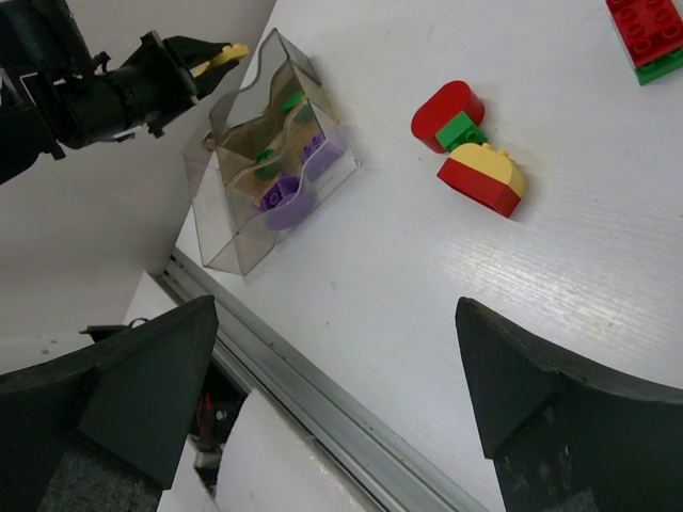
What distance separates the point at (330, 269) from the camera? Roughly 0.465 metres.
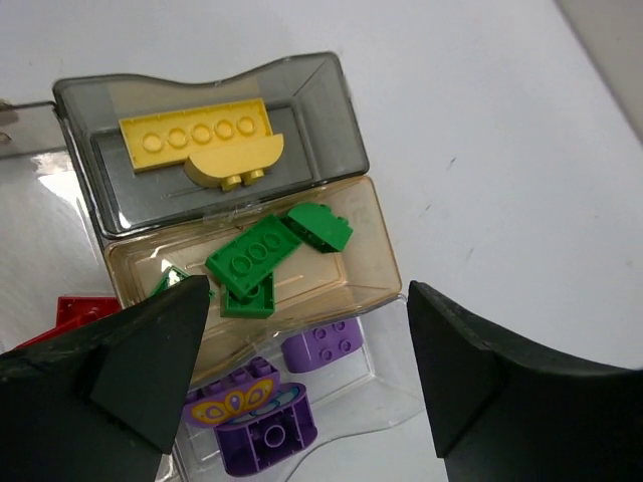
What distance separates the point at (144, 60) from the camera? Roughly 0.262 metres.
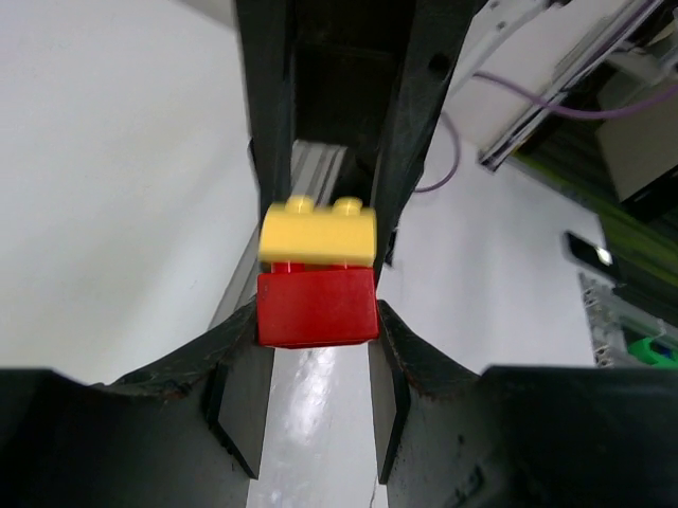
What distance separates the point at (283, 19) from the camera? Roughly 0.131 metres.
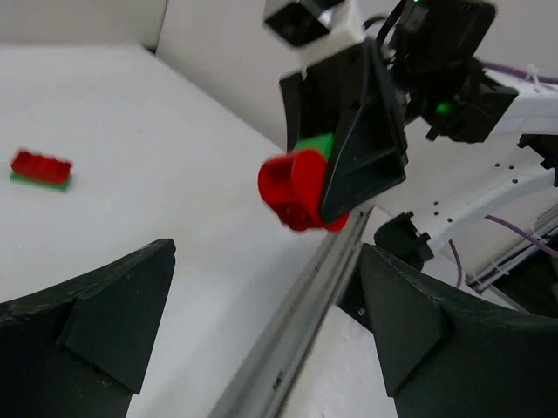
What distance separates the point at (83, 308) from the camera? Roughly 0.082 metres.
